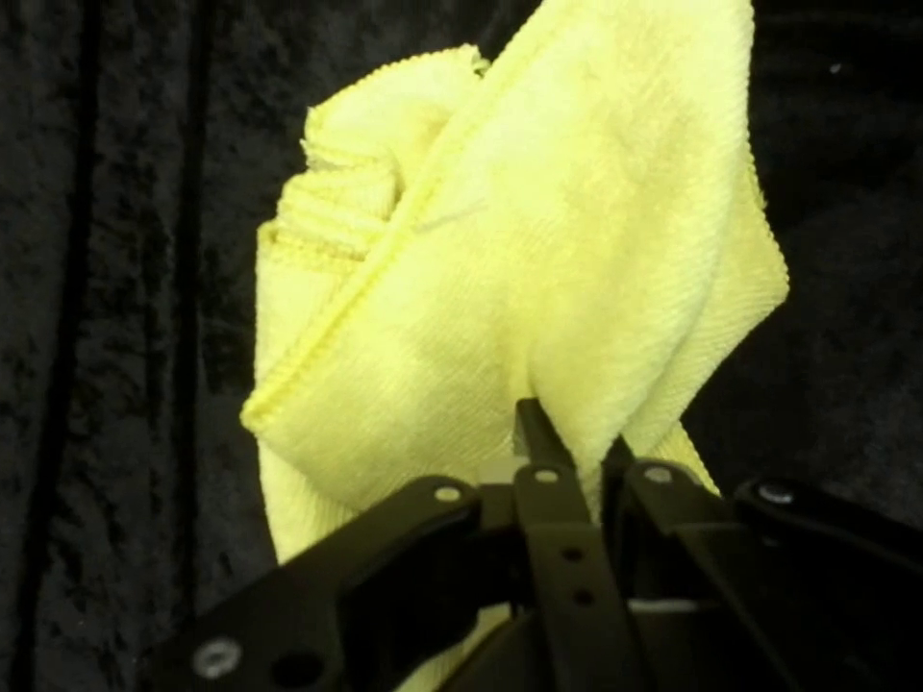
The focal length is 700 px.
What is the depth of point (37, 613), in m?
0.228
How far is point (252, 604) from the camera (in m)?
0.094
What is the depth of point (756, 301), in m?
0.149
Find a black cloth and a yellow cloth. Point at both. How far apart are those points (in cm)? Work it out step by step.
Black cloth: pixel (58, 152), depth ~ 20.6 cm
Yellow cloth: pixel (519, 248), depth ~ 15.5 cm
Gap in the image plane ~ 13.3 cm
Depth gap = 20.6 - 15.5 = 5.1 cm
Distance = sqrt(gap in the image plane**2 + depth gap**2) = sqrt(13.3**2 + 5.1**2) = 14.2 cm
